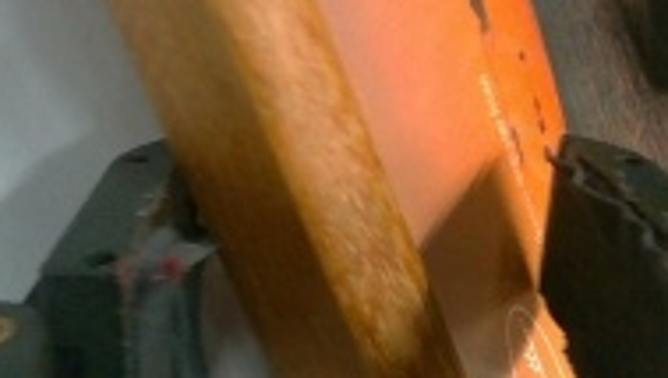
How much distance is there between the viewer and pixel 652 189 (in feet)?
0.281

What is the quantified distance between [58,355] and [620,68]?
0.114m

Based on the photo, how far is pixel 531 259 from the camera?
0.339 ft

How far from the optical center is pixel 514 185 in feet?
0.332

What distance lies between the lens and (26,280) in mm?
106

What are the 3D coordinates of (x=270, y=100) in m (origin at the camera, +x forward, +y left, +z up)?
(0.069, 0.006, 0.008)

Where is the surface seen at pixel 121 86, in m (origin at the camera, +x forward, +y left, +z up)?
(0.125, 0.035, 0.017)

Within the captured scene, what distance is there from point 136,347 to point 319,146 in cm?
2.5

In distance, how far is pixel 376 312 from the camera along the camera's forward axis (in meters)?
0.074

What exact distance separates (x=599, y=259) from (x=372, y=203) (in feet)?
0.097

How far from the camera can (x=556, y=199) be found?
0.318ft

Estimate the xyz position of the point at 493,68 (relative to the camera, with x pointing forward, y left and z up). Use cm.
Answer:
(10.6, -2.2, 1.7)

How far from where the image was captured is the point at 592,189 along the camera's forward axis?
0.292 ft

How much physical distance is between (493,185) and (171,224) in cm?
4.2

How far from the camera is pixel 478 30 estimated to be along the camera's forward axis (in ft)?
0.391

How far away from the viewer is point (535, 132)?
109 mm

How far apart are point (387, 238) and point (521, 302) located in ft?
0.111
